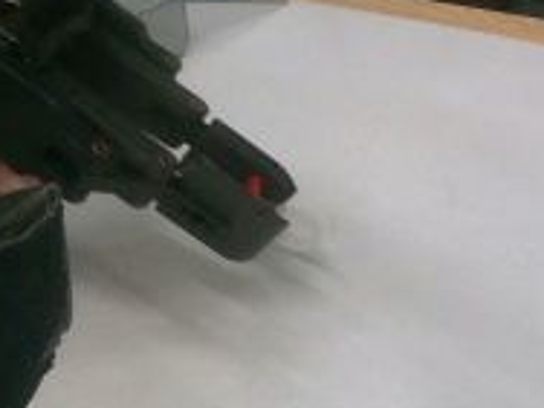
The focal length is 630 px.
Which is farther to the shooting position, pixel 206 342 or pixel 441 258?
pixel 441 258

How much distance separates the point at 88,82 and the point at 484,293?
0.172 meters

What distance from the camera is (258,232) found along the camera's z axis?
0.217 metres

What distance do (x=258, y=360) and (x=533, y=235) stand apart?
13.4cm

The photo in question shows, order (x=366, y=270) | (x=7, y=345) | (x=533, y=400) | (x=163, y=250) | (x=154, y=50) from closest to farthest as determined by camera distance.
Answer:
(x=7, y=345) < (x=533, y=400) < (x=154, y=50) < (x=366, y=270) < (x=163, y=250)

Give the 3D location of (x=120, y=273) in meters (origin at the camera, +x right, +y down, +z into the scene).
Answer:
(-0.067, 0.030, 0.285)

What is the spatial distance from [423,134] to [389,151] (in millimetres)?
27

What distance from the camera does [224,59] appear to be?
18.19 inches

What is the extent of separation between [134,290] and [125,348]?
32 millimetres

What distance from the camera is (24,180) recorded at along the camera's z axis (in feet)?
0.644

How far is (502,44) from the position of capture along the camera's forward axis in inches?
17.20

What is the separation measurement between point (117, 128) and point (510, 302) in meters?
0.163

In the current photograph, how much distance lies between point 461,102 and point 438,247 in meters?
0.135

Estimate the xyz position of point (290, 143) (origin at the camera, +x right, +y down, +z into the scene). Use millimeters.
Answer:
(11, -35, 358)

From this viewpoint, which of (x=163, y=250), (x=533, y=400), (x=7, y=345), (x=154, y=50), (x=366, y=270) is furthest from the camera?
(x=163, y=250)

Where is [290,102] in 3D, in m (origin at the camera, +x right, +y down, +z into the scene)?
(0.013, -0.064, 0.397)

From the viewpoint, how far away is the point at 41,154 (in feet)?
0.610

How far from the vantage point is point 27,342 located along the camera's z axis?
78mm

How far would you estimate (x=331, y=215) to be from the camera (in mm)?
301

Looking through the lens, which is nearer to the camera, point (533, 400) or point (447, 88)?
point (533, 400)

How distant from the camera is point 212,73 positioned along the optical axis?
445mm

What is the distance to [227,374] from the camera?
0.233 m

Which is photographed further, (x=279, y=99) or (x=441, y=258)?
(x=279, y=99)
